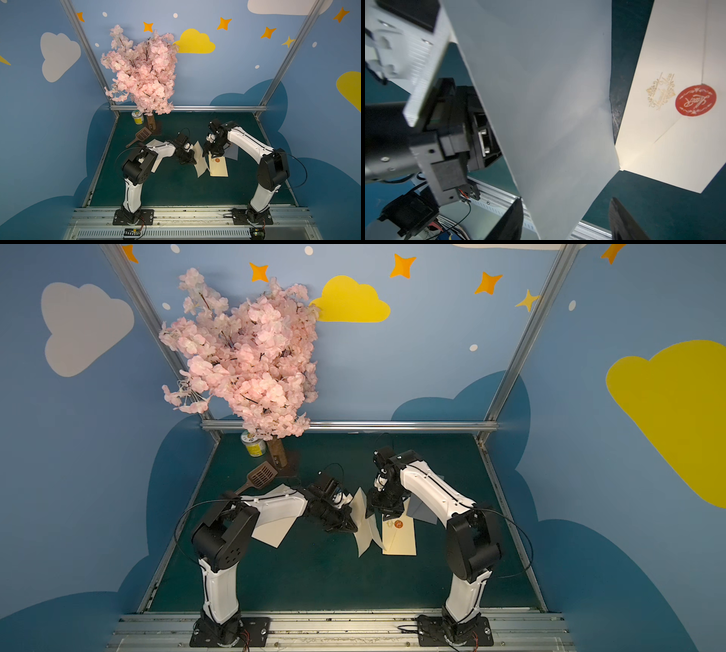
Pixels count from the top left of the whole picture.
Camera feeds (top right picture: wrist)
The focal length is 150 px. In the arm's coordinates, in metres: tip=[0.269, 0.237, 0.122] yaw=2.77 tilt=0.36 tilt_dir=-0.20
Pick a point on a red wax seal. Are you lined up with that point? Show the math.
Red wax seal: pixel (695, 100)
Where the gripper would land: (595, 121)
Offset right in the image ≈ 0.090 m
Offset up in the image ≈ 0.039 m
Image right, in the arm's axes = (cos(yaw), sin(yaw)) = (cos(2.77), sin(2.77)) = (-0.932, 0.363)
Image up, in the arm's axes = (-sin(yaw), cos(yaw)) = (-0.363, -0.932)
Move = offset right * image right + offset up * image up = 0.090 * (-0.932, 0.363) + 0.039 * (-0.363, -0.932) = (-0.098, -0.004) m
New position = tip + move = (0.269, 0.237) + (-0.098, -0.004) = (0.171, 0.233) m
Length of the move = sqrt((-0.098)^2 + (-0.004)^2) = 0.098 m
Lined up (within 0.02 m)? 0.098 >= 0.02, so no
